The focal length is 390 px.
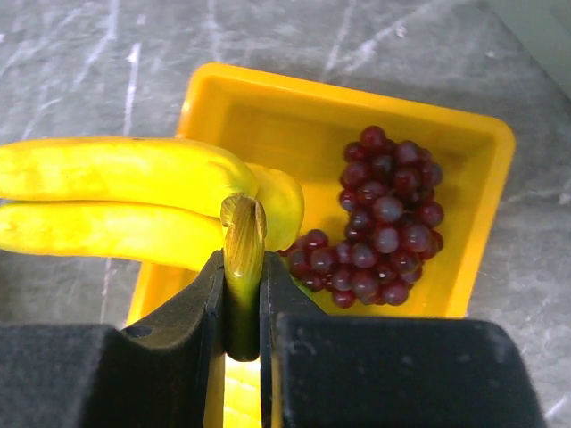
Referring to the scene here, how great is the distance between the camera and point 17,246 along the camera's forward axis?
0.200 metres

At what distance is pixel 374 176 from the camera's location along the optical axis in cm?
30.0

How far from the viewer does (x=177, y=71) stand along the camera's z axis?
1.251 feet

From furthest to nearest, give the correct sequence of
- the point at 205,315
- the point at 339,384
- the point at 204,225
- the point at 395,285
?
1. the point at 395,285
2. the point at 204,225
3. the point at 205,315
4. the point at 339,384

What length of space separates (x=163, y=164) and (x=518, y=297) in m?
0.303

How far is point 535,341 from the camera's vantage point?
1.061ft

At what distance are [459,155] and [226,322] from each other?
0.278 m

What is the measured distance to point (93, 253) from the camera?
204 millimetres

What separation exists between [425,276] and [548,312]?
99 mm

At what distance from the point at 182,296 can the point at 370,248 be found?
0.707 ft

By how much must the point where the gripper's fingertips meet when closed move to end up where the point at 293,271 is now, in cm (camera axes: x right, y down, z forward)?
(2.0, 2.9, 16.9)

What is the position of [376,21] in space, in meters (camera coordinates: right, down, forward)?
(0.082, -0.173, 0.350)

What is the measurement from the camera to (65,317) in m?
0.397

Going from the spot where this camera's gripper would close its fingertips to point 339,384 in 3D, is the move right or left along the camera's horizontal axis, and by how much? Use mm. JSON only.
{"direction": "right", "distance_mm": 18}

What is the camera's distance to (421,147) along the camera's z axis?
11.94 inches

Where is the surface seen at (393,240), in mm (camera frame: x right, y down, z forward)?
(77, 19, 281)

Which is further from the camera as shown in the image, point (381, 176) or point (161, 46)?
point (161, 46)

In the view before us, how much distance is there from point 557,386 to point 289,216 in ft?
0.923

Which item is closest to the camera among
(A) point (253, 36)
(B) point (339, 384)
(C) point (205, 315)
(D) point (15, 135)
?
(B) point (339, 384)

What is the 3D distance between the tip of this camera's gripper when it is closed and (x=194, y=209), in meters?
0.053

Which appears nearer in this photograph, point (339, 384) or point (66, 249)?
point (339, 384)

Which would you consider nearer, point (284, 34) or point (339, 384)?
point (339, 384)

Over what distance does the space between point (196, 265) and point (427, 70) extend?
270 millimetres

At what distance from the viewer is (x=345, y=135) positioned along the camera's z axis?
0.348 m

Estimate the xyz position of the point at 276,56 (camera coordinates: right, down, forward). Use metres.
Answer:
(-0.009, -0.149, 0.365)

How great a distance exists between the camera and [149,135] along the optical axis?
1.263 feet

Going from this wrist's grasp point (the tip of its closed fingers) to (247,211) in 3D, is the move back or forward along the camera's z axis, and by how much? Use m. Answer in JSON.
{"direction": "back", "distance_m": 0.025}
